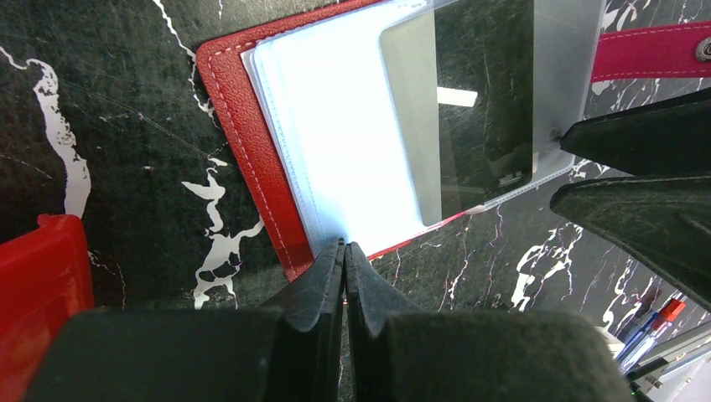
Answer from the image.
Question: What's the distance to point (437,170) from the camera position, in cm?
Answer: Somewhere near 14.7 cm.

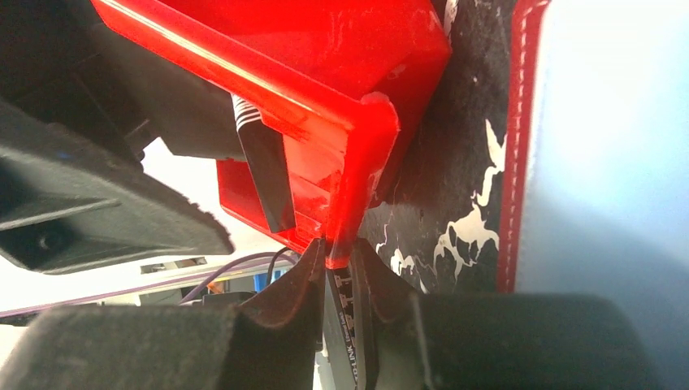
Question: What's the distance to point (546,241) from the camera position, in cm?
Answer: Somewhere near 6.7 cm.

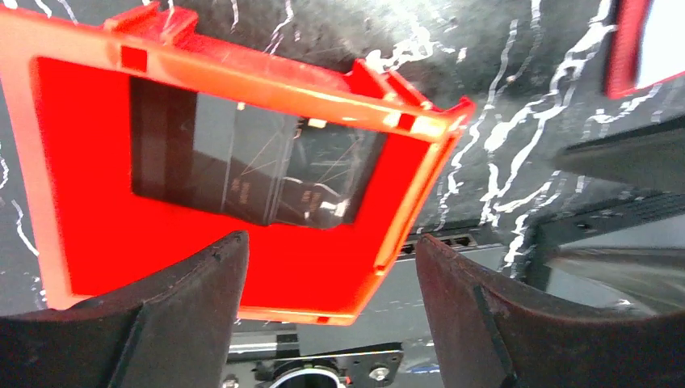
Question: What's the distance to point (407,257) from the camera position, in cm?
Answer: Somewhere near 24.9 cm.

